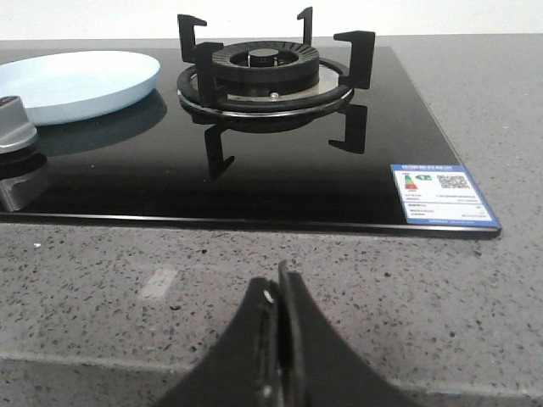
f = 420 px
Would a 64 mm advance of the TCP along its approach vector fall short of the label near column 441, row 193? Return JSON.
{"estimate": true}
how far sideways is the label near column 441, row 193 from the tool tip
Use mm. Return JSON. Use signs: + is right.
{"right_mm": 96}
